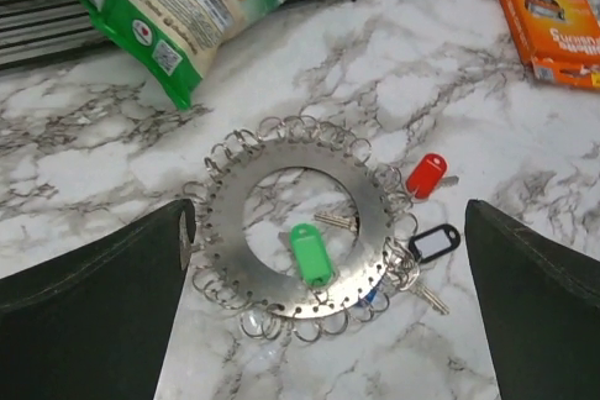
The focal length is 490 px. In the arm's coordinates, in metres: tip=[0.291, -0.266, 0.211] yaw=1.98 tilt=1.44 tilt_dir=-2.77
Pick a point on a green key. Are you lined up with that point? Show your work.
Green key: pixel (316, 270)
Spot straight below the gripper: (260, 338)
Gap right in the picture ≈ 0.032 m
Gap up in the picture ≈ 0.043 m
Picture right, in the arm's axes = (cos(yaw), sin(yaw)) = (cos(1.98), sin(1.98)) = (-0.398, 0.917)
Picture up, in the arm's axes = (-sin(yaw), cos(yaw)) = (-0.917, -0.398)
Move = gap right × picture right + gap up × picture up = 0.032 × (-0.398, 0.917) + 0.043 × (-0.917, -0.398) = (-0.052, 0.012) m
Goal = tip + move = (0.291, -0.266) + (-0.052, 0.012) = (0.239, -0.254) m
Length of the move = √((-0.052)² + 0.012²) = 0.053 m
Lined up (within 0.02 m)? 0.053 ≥ 0.02, so no
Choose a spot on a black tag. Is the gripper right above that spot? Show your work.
Black tag: pixel (440, 240)
Spot straight below the gripper: (260, 338)
Gap right in the picture ≈ 0.131 m
Gap up in the picture ≈ 0.079 m
Picture right, in the arm's axes = (cos(yaw), sin(yaw)) = (cos(1.98), sin(1.98)) = (-0.398, 0.917)
Picture up, in the arm's axes = (-sin(yaw), cos(yaw)) = (-0.917, -0.398)
Move = gap right × picture right + gap up × picture up = 0.131 × (-0.398, 0.917) + 0.079 × (-0.917, -0.398) = (-0.125, 0.089) m
Goal = tip + move = (0.291, -0.266) + (-0.125, 0.089) = (0.166, -0.177) m
Length of the move = √((-0.125)² + 0.089²) = 0.153 m
Lined up (within 0.02 m)? 0.153 ≥ 0.02, so no
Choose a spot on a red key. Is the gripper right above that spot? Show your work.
Red key: pixel (424, 180)
Spot straight below the gripper: (260, 338)
Gap right in the picture ≈ 0.116 m
Gap up in the picture ≈ 0.123 m
Picture right, in the arm's axes = (cos(yaw), sin(yaw)) = (cos(1.98), sin(1.98)) = (-0.398, 0.917)
Picture up, in the arm's axes = (-sin(yaw), cos(yaw)) = (-0.917, -0.398)
Move = gap right × picture right + gap up × picture up = 0.116 × (-0.398, 0.917) + 0.123 × (-0.917, -0.398) = (-0.159, 0.057) m
Goal = tip + move = (0.291, -0.266) + (-0.159, 0.057) = (0.132, -0.209) m
Length of the move = √((-0.159)² + 0.057²) = 0.169 m
Lined up (within 0.02 m)? 0.169 ≥ 0.02, so no
